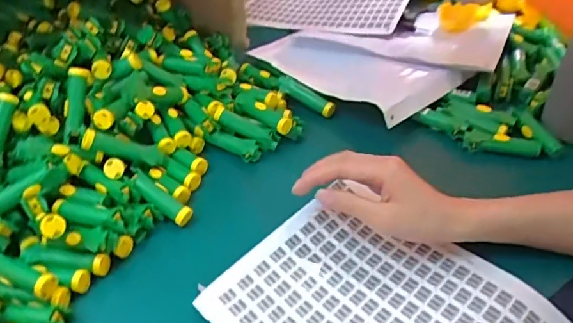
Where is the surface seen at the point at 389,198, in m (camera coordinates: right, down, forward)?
(0.087, 0.031, 0.406)

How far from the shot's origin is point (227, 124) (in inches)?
21.92

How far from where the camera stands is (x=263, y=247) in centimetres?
44.0

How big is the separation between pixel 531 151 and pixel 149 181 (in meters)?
0.404

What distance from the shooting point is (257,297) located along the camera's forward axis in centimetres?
41.1

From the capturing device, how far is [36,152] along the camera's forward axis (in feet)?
1.583

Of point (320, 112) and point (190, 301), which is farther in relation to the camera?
point (320, 112)

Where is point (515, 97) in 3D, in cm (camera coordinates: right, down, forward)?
(27.9, -7.8, 58.5)

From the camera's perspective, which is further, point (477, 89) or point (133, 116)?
point (477, 89)

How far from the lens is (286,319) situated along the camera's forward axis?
0.400 m

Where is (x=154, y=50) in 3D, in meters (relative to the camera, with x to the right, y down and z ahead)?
(-0.166, -0.140, 0.604)

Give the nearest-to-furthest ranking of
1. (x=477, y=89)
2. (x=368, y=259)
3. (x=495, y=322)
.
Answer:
(x=495, y=322), (x=368, y=259), (x=477, y=89)

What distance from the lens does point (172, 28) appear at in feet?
2.152

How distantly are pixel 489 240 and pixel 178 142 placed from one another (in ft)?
1.096

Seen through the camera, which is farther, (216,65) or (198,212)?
(216,65)

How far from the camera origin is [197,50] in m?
0.647

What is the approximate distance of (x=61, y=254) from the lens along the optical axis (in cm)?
44.1

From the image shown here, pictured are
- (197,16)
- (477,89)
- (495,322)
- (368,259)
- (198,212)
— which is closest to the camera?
(495,322)

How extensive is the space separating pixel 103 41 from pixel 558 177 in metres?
0.557

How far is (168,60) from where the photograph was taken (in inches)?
24.02

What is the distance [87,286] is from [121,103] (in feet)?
0.654

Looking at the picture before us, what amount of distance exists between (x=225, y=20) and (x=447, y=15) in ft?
1.049

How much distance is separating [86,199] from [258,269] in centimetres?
18.7
